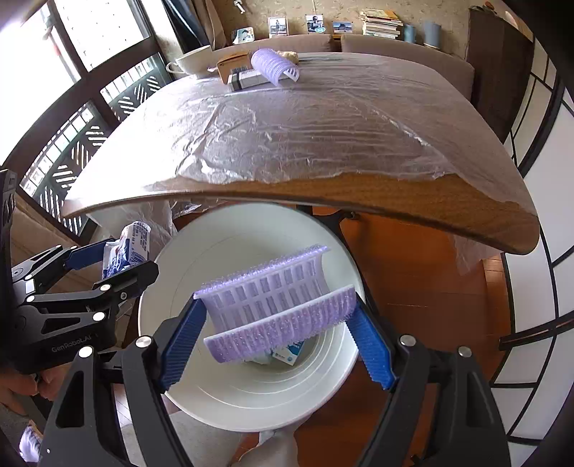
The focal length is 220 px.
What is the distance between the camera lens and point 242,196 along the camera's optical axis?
17.2 centimetres

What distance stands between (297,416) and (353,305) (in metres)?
0.152

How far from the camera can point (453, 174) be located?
13.6cm

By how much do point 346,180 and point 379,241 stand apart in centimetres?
93.5

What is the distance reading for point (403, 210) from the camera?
0.434 feet

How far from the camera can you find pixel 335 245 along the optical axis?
240mm

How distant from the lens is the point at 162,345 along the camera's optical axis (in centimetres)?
6.8

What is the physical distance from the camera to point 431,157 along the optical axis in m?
0.148

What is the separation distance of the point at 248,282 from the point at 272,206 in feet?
0.606

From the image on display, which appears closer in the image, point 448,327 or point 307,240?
point 307,240

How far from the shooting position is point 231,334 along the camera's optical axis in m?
0.087

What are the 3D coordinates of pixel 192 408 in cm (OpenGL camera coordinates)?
(-9.0, -18.0, -17.7)

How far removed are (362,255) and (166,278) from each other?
0.875 metres

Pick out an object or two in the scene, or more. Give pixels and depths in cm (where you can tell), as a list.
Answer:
- small cartons (287, 353): 38.9 cm
- white bin (187, 388): 20.9 cm
- table (413, 201): 13.3 cm
- purple roller (276, 312)

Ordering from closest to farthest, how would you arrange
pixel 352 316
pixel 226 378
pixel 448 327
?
pixel 352 316, pixel 226 378, pixel 448 327

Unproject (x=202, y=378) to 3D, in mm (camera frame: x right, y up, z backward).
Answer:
(-103, -188, -252)

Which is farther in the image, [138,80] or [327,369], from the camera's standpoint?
[138,80]

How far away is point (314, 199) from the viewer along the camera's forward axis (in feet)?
0.503
